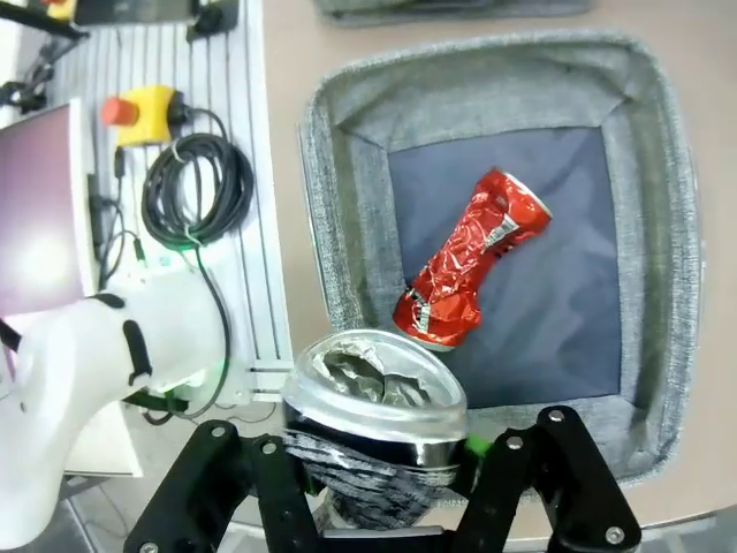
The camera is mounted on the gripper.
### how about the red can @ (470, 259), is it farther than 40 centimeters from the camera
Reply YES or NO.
NO

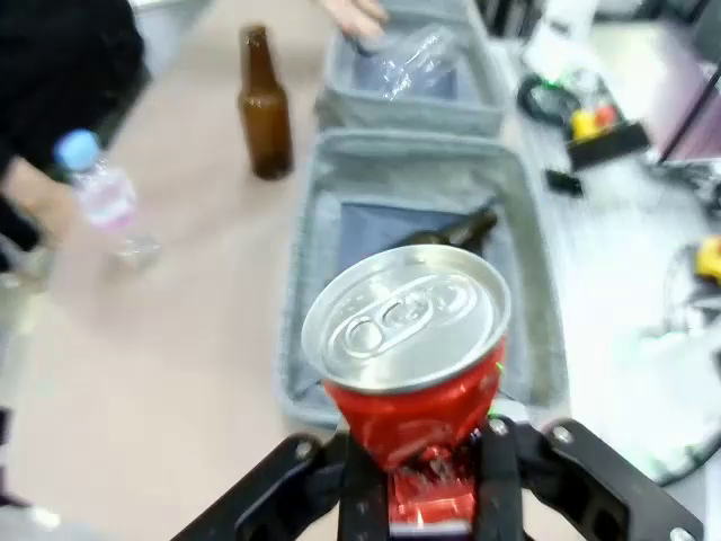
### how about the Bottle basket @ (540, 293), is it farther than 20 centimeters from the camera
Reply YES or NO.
YES

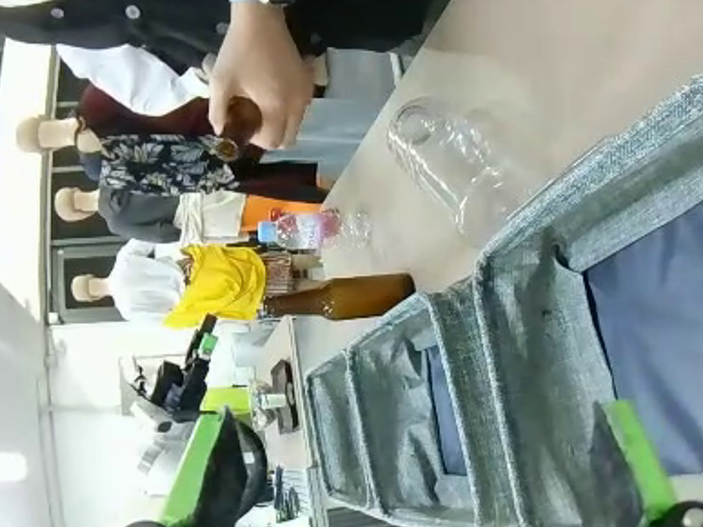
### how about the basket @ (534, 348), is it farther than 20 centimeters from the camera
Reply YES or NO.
YES

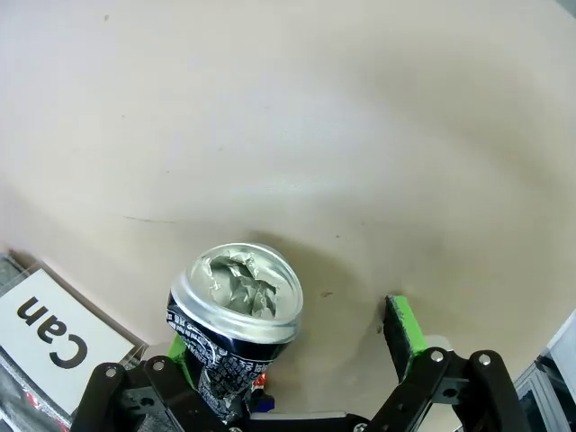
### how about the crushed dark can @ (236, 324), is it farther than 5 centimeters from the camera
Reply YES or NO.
YES

